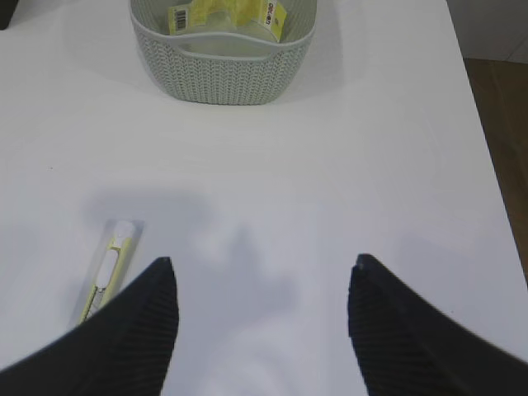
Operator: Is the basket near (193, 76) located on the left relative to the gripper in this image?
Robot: yes
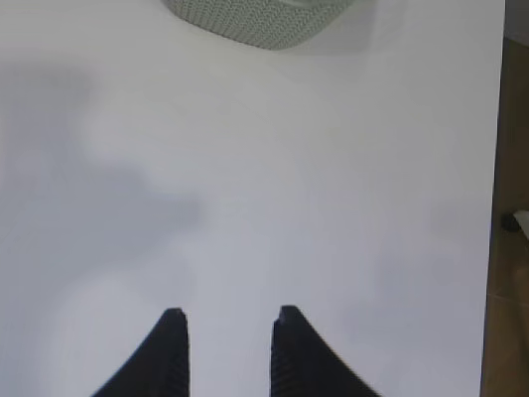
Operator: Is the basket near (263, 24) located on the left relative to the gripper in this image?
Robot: no
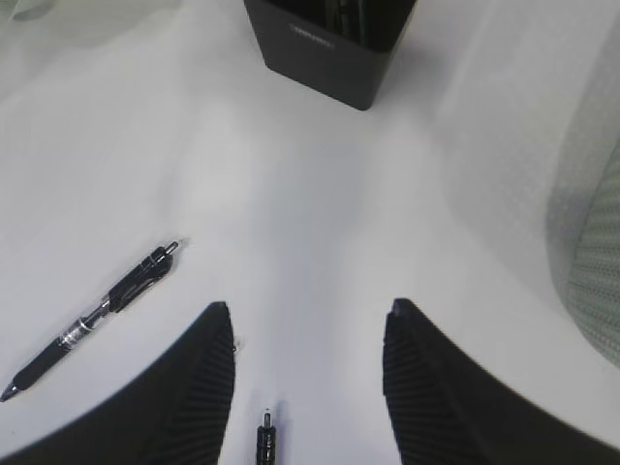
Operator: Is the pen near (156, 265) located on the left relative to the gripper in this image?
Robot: yes
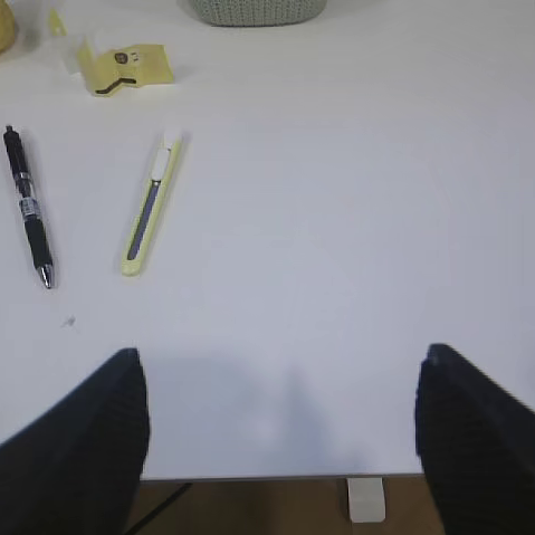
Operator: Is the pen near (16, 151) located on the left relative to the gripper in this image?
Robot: yes
